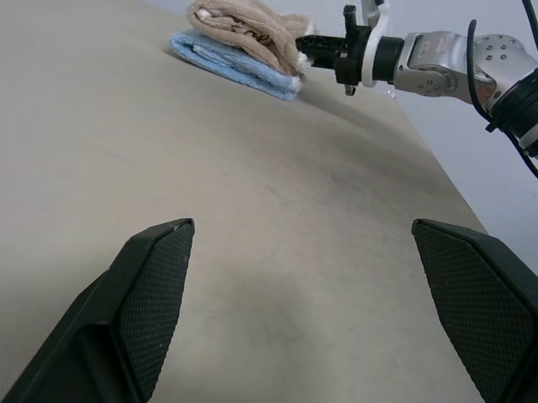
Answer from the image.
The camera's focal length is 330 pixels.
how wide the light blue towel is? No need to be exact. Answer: ~4 centimetres
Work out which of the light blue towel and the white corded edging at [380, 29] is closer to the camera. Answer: The white corded edging
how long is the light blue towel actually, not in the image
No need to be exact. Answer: ~18 centimetres
